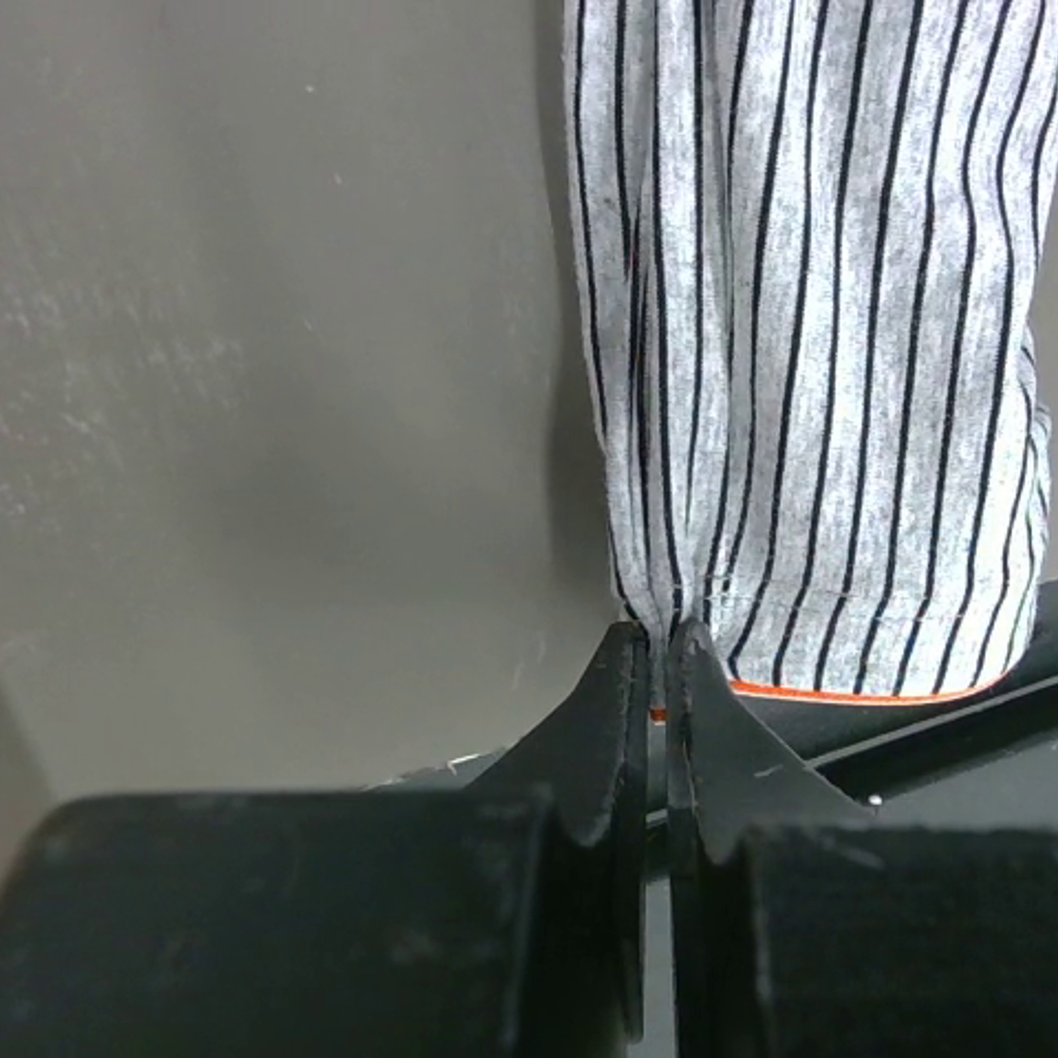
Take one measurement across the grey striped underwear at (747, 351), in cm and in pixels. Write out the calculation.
True size ~ 7.1 cm
Edges: (587, 351), (1032, 351)
Size in the image = 1032 - 587 = 445 px
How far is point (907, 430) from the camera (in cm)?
13.3
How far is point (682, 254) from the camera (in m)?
0.13
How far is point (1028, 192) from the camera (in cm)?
12.8
